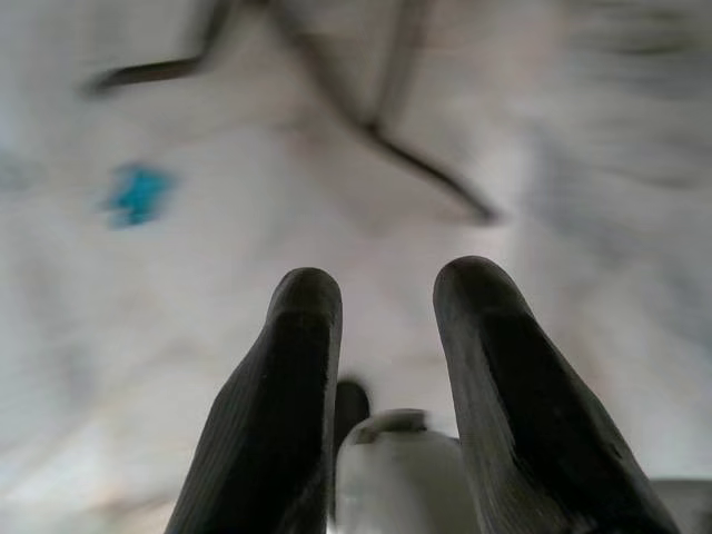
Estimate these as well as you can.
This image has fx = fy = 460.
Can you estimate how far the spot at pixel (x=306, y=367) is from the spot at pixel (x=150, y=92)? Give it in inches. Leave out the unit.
29.9
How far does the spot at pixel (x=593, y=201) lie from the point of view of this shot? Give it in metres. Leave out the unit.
0.728
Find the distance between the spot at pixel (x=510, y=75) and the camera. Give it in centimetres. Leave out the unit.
73.4
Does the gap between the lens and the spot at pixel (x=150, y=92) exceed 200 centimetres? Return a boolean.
false
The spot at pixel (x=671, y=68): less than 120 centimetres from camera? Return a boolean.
true
